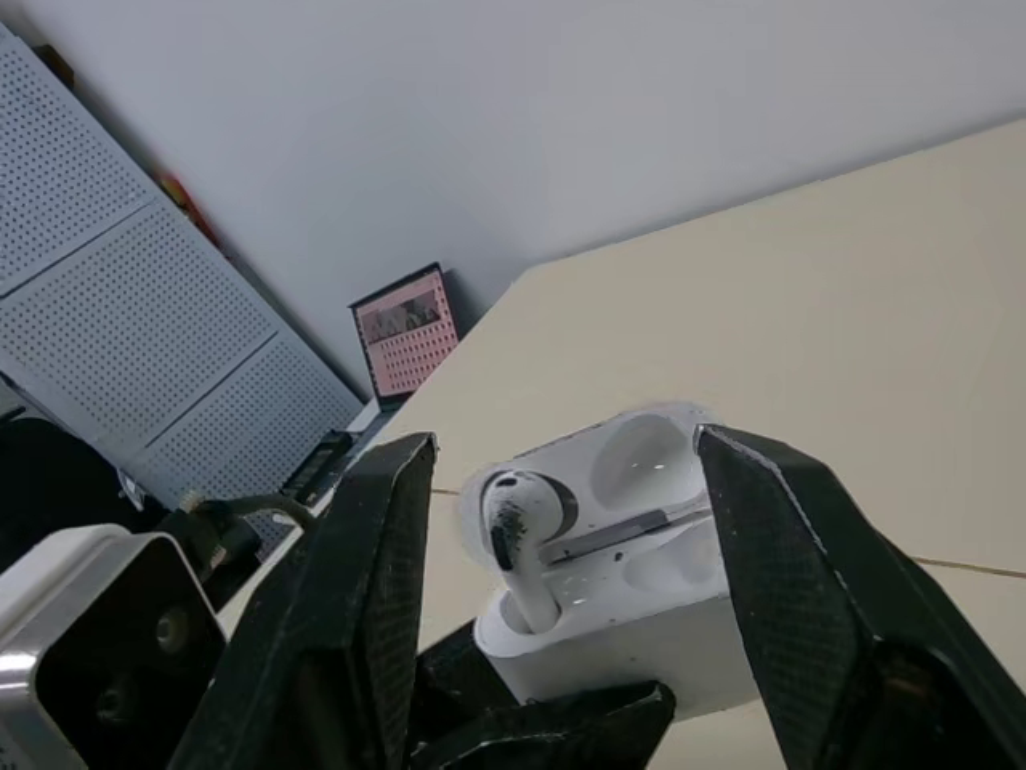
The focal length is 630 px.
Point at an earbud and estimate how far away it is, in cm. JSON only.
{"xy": [521, 509], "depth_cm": 10.2}
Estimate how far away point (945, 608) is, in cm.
6.3
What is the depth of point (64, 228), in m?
1.195
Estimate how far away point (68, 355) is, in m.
1.198
